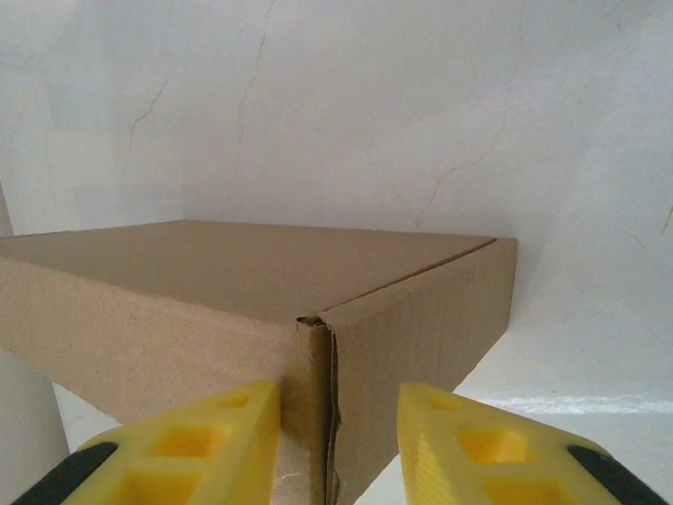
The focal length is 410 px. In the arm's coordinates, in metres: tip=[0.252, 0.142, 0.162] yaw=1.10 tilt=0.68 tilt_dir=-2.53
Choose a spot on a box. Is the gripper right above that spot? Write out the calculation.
Box: at (231, 264)
Where the gripper would land: (340, 400)
Error right in the picture: about -0.075 m
Error up in the picture: about 0.018 m
Picture right, in the arm's axes = (cos(yaw), sin(yaw)) = (cos(1.10), sin(1.10)) = (0.454, 0.891)
Picture up, in the arm's axes = (-sin(yaw), cos(yaw)) = (-0.891, 0.454)
Move = error right * picture right + error up * picture up = -0.075 * (0.454, 0.891) + 0.018 * (-0.891, 0.454) = (-0.050, -0.059) m
Target = tip + move = (0.252, 0.142) + (-0.050, -0.059) = (0.202, 0.083) m
Distance to move = sqrt((-0.050)^2 + (-0.059)^2) = 0.077 m
Lined up (within 0.02 m)? 0.077 >= 0.02, so no
